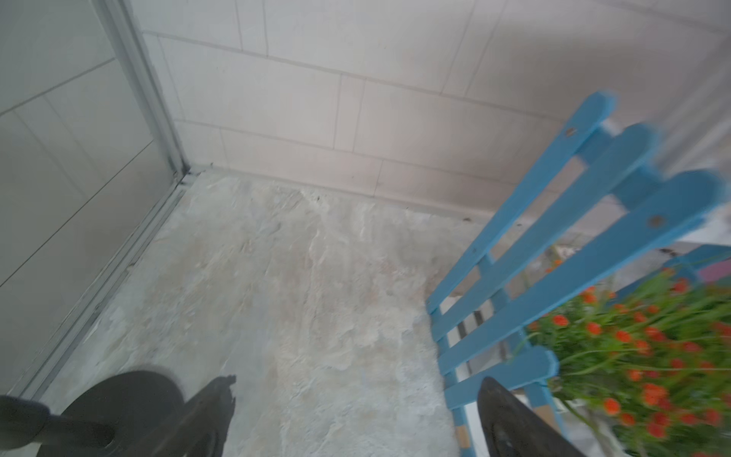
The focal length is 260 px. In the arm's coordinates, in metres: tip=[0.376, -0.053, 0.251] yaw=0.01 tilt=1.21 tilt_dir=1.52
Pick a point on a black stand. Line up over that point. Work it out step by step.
Black stand: at (130, 417)
Spot straight below the gripper: (320, 444)
Gap right in the picture: about -0.186 m
Gap up in the picture: about 0.016 m
Picture right, in the arm's axes = (cos(yaw), sin(yaw)) = (cos(0.01), sin(0.01)) = (1.000, 0.010)
Picture up, in the arm's axes = (-sin(yaw), cos(yaw)) = (-0.010, 1.000)
Move = gap right * picture right + gap up * picture up = -0.186 * (1.000, 0.010) + 0.016 * (-0.010, 1.000) = (-0.186, 0.014) m
Target = tip + move = (0.376, -0.053) + (-0.186, 0.014) = (0.190, -0.039) m
Length of the move = sqrt((-0.186)^2 + 0.014^2) = 0.187 m
Lined up to begin with (within 0.02 m)? 0.187 >= 0.02, so no
